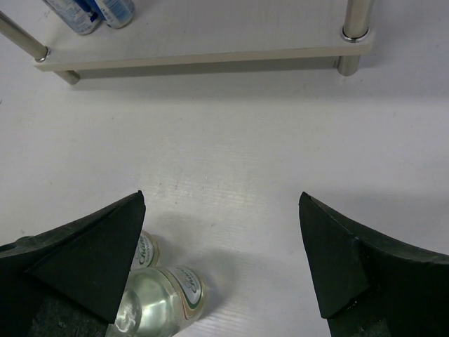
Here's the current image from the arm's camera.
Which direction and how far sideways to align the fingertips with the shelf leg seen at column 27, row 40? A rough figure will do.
Left by 30 cm.
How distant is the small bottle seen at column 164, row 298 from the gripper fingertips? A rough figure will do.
~13 cm.
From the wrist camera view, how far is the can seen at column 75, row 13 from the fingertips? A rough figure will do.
~40 cm.
